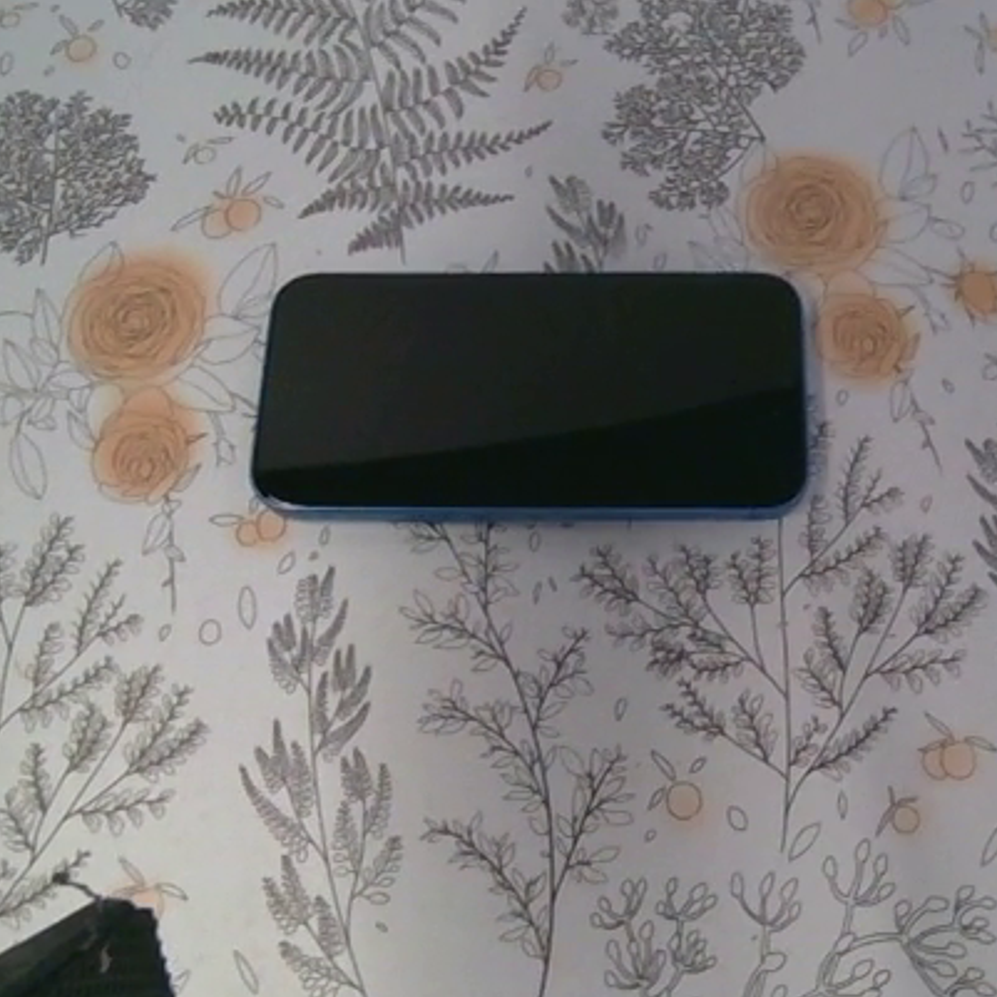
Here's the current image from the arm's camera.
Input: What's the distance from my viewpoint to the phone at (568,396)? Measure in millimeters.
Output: ~286 millimeters
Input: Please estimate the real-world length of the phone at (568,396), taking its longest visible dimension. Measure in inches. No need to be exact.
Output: ~6 inches
